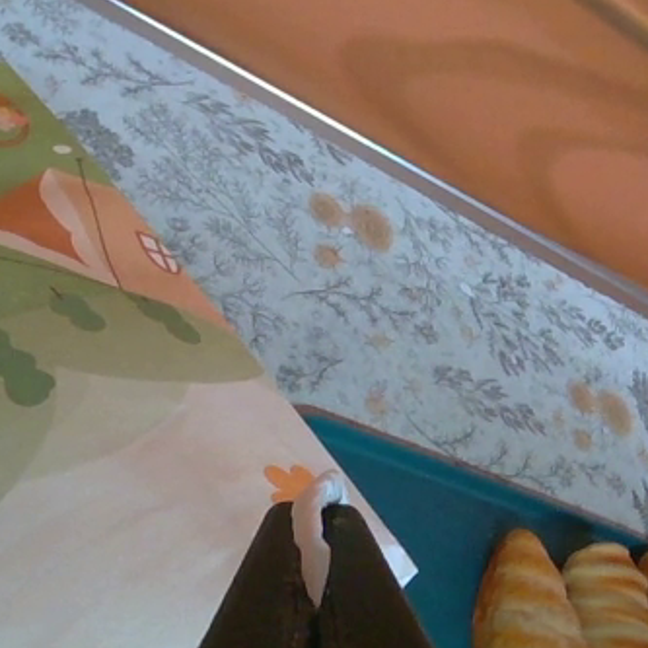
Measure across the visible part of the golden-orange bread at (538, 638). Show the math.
Real size ~ 6.0 cm
Edges: (473, 638), (582, 638)
Apparent size = 582 - 473 = 109 px
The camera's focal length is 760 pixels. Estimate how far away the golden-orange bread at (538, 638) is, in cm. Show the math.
Distance = focal length * real size / apparent size = 760 * 6.0 / 109 = 41.8 cm
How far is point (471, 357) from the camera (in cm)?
55.9
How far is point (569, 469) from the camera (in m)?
0.561
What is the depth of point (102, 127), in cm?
47.1
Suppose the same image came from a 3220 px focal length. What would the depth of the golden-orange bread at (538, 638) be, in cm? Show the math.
Distance = focal length * real size / apparent size = 3220 * 6.0 / 109 = 177.2 cm
